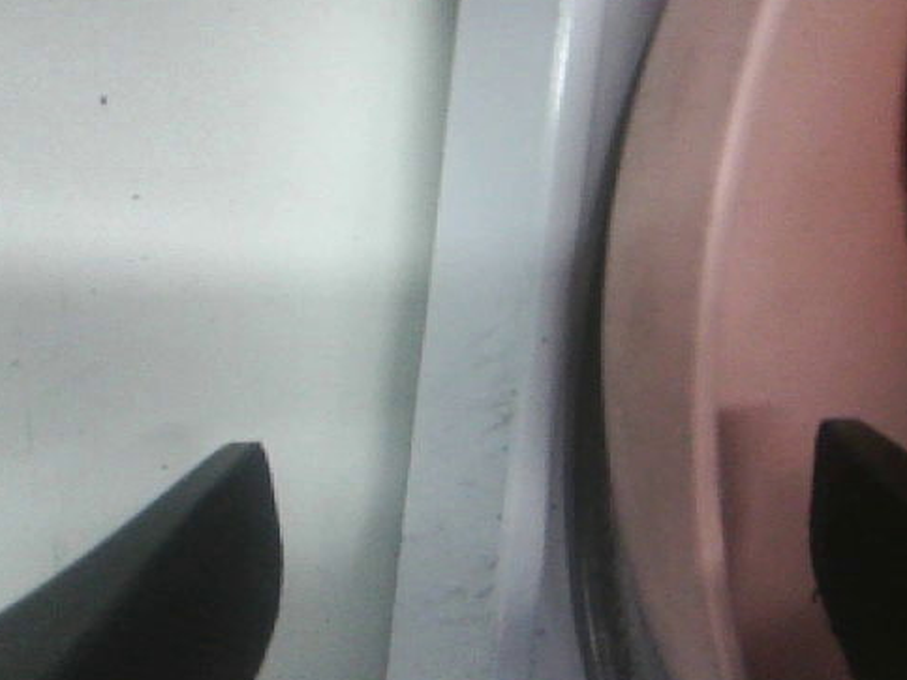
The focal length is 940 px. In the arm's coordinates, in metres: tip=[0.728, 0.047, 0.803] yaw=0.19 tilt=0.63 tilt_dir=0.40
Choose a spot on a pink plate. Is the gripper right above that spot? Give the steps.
Pink plate: pixel (774, 305)
Where the gripper would land: (531, 497)
Error right in the image: about 0.053 m
Error up in the image: about 0.015 m
Image right, in the arm's axes = (cos(yaw), sin(yaw)) = (cos(0.19), sin(0.19)) = (0.982, 0.189)
Image up, in the arm's axes = (-sin(yaw), cos(yaw)) = (-0.189, 0.982)
Move = error right * image right + error up * image up = 0.053 * (0.982, 0.189) + 0.015 * (-0.189, 0.982) = (0.049, 0.025) m
New position = tip + move = (0.728, 0.047) + (0.049, 0.025) = (0.777, 0.072) m
Distance to move = sqrt(0.049^2 + 0.025^2) = 0.055 m
Lined up (within 0.02 m)? 0.055 >= 0.02, so no
